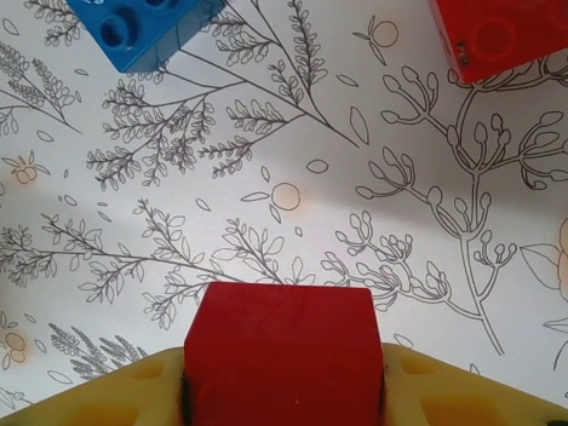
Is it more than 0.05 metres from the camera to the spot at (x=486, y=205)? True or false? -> true
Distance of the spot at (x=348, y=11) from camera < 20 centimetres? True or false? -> true
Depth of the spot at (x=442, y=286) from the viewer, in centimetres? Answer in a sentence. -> The range from the camera to the spot at (x=442, y=286) is 14.4 centimetres.
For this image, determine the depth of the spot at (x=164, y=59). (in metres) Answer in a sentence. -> The range from the camera to the spot at (x=164, y=59) is 0.141 metres.
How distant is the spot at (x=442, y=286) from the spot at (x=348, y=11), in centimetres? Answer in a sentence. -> The vector from the spot at (x=348, y=11) to the spot at (x=442, y=286) has a length of 8.4 centimetres.
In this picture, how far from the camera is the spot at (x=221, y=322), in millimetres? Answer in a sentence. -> The depth of the spot at (x=221, y=322) is 80 millimetres.
